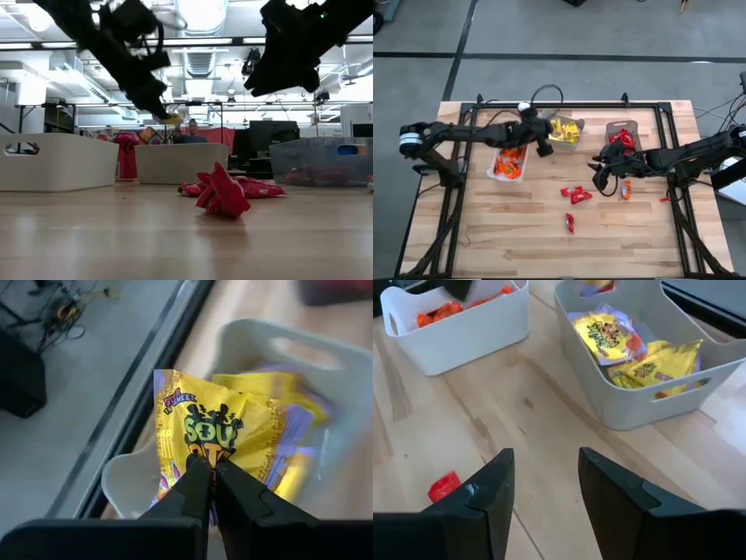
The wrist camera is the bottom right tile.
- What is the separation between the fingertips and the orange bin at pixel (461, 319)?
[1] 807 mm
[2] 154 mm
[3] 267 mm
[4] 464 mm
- 3
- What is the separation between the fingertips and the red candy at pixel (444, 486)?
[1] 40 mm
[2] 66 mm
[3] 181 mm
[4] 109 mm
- 3
